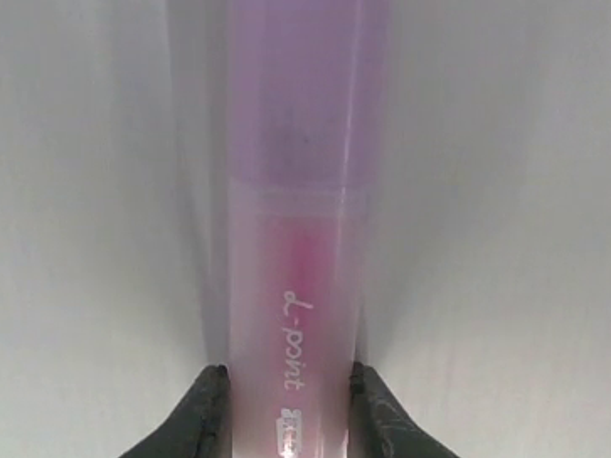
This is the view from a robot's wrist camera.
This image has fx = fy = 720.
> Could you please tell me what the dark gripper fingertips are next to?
The dark fingertips are next to the lower part of the pink and purple pen-like object, one on each side.
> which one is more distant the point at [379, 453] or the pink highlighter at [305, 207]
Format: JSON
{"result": "pink highlighter at [305, 207]"}
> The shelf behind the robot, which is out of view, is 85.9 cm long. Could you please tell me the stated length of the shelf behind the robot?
85.9 cm
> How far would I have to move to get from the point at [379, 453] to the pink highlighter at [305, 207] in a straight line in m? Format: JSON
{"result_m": 0.041}
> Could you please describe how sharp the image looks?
Rather soft and slightly blurry.
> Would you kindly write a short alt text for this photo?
A pink and purple translucent pen-like object sits near two dark gripper fingers against a pale grey background.
